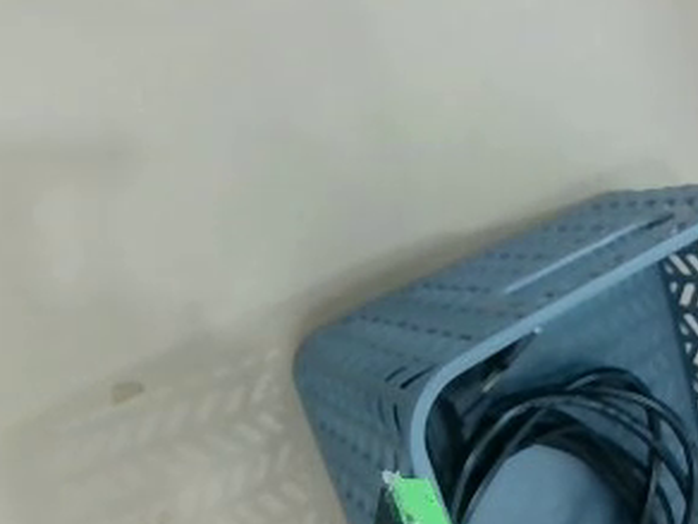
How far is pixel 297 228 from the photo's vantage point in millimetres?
341

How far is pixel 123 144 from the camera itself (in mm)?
343

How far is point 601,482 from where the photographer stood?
0.38m

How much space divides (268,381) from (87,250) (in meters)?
0.09

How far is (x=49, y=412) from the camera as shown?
0.34 m

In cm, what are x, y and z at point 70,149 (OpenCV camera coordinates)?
(-11.4, -4.6, 34.3)

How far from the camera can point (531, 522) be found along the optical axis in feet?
1.20

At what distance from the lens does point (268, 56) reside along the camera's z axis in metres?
0.34

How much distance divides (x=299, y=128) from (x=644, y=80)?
14.1 centimetres

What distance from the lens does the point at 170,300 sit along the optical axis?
343 millimetres

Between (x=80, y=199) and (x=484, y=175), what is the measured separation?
163 millimetres

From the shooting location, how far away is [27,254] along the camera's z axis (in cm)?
34.5

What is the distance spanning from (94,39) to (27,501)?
19.2cm

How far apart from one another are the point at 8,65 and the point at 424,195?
181mm

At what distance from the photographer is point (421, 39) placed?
1.113 feet

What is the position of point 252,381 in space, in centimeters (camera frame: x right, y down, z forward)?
(-3.9, 4.7, 34.2)

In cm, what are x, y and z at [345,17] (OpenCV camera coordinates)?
(-0.2, -9.8, 34.0)

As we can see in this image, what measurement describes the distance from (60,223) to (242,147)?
0.267 ft
